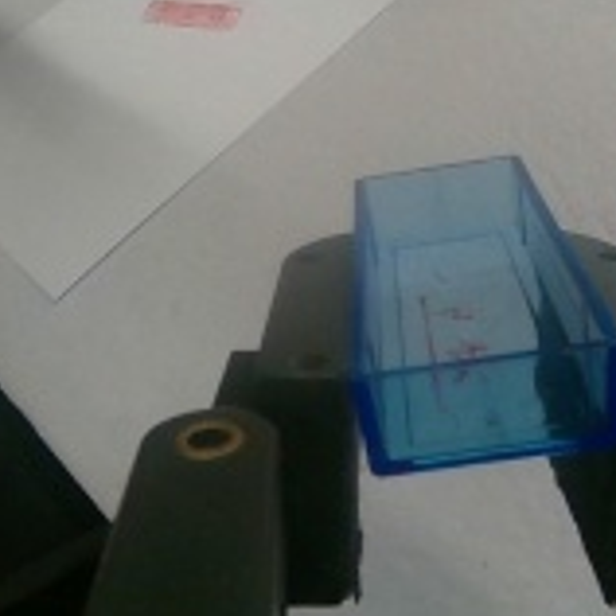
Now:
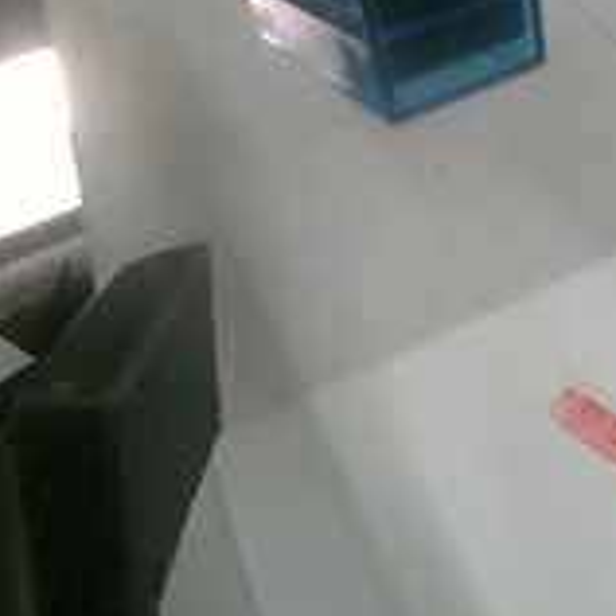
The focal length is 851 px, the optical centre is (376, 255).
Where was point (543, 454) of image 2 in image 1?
[143, 41]
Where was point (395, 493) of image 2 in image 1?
[45, 102]
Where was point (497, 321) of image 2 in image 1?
out of view
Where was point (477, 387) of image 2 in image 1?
[89, 24]
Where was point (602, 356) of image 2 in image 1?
out of view
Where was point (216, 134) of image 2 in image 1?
out of view
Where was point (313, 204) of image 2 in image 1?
out of view
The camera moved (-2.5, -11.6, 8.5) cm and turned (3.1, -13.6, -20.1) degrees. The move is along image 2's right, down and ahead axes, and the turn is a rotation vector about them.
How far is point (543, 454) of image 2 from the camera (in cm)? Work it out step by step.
Same point in image 1: (143, 41)
Lens distortion: small
Corrected for the turn = (143, 41) rotated by (-3.1, 13.6, 20.1) degrees = (424, 64)
Disparity in y = 64 - 454 = -390 px
Pixels from centre = 64 - 255 = -191 px
Depth = (focal length * move down - pixels from centre * move ahead) / disparity = (851 * (-11.6) - (-191) * 8.5) / (-390) = (-9871.6 - (-1623.5)) / (-390) = -8248.1 / (-390) = 21.1 cm
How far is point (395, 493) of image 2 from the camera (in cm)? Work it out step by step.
Same point in image 1: (45, 102)
Lens distortion: small
Corrected for the turn = (45, 102) rotated by (-3.1, 13.6, 20.1) degrees = (319, 91)
Disparity in y = 91 - 493 = -402 px
Pixels from centre = 91 - 255 = -164 px
Depth = (focal length * move down - pixels from centre * move ahead) / disparity = (851 * (-11.6) - (-164) * 8.5) / (-402) = (-9871.6 - (-1394)) / (-402) = -8477.6 / (-402) = 21.1 cm
